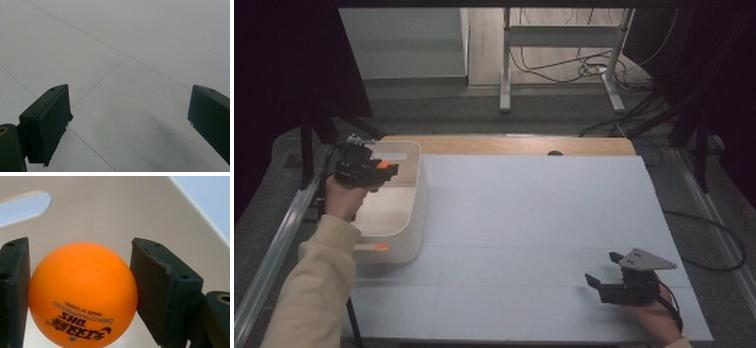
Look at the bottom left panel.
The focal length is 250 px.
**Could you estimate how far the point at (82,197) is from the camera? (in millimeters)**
186

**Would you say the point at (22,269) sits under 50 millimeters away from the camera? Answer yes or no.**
No.

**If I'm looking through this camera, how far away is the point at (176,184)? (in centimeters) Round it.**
14

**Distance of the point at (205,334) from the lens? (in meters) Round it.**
0.08

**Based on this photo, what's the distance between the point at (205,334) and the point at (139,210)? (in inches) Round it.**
4

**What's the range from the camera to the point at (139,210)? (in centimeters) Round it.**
17

